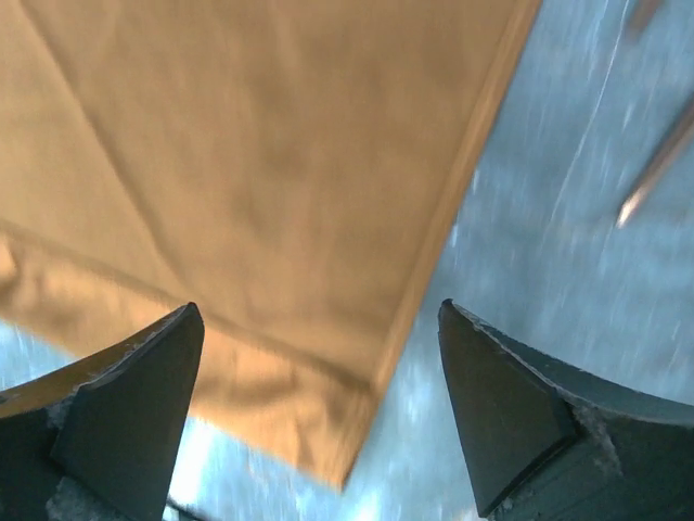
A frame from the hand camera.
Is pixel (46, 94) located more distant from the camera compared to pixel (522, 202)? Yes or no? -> yes
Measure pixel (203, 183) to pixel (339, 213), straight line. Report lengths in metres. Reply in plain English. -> About 0.066 m apart.
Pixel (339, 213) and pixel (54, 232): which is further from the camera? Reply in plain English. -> Looks like pixel (54, 232).
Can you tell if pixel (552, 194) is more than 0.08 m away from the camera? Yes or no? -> yes
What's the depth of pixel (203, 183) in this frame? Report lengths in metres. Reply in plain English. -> I'd estimate 0.214 m.
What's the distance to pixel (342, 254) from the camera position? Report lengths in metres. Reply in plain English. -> I'd say 0.207 m.
